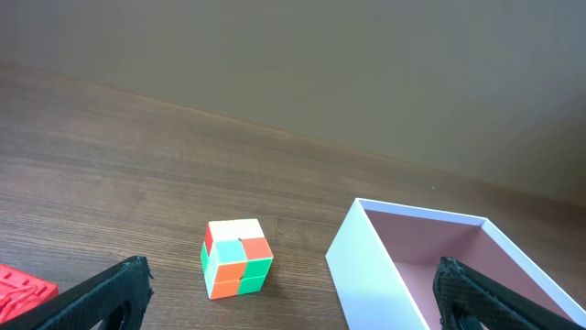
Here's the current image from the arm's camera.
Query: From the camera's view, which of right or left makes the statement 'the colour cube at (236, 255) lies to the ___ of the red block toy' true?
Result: right
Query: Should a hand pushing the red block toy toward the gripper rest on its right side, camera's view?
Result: no
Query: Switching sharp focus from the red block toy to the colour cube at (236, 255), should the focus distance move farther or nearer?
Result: farther
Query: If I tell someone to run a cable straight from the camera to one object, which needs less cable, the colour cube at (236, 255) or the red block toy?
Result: the red block toy
